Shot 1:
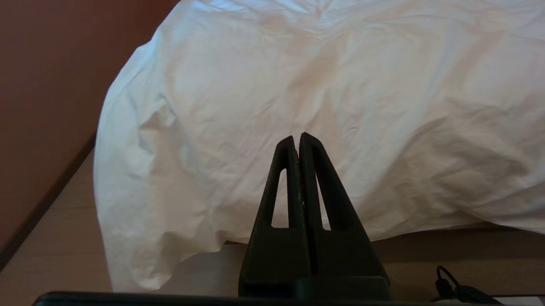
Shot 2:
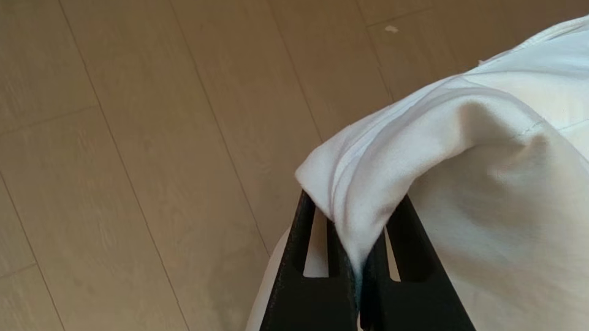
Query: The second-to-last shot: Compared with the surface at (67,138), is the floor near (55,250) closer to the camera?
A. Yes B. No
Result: A. Yes
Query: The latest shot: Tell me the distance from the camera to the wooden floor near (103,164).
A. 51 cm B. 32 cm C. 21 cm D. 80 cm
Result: D. 80 cm
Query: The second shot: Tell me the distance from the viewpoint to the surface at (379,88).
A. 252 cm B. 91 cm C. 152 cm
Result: B. 91 cm
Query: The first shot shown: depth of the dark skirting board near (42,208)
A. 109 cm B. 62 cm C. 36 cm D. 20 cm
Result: A. 109 cm
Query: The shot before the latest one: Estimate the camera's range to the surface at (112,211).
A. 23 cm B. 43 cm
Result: B. 43 cm
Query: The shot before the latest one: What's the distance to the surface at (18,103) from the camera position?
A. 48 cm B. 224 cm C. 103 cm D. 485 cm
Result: C. 103 cm
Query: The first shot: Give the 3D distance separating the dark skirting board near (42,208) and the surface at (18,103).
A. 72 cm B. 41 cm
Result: B. 41 cm
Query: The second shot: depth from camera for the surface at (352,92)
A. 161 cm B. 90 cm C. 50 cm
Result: B. 90 cm
